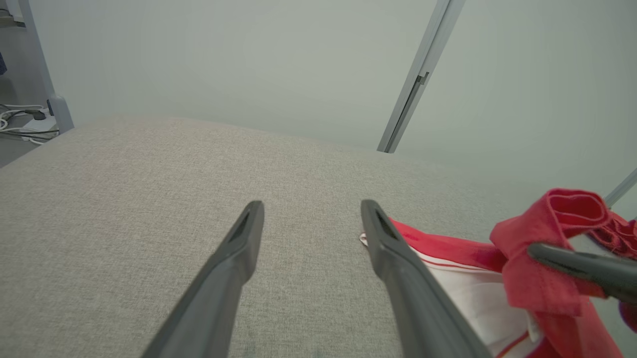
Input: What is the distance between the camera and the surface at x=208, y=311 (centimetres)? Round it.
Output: That's 6 centimetres.
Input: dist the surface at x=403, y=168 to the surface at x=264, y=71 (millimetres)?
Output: Close to 465 millimetres.
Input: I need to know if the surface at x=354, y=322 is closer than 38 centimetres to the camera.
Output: yes
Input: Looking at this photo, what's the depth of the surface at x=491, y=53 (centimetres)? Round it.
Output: It's 65 centimetres away.
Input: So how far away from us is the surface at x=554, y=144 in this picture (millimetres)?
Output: It's roughly 816 millimetres from the lens.
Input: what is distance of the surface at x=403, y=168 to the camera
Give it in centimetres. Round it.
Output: Maybe 44 centimetres.
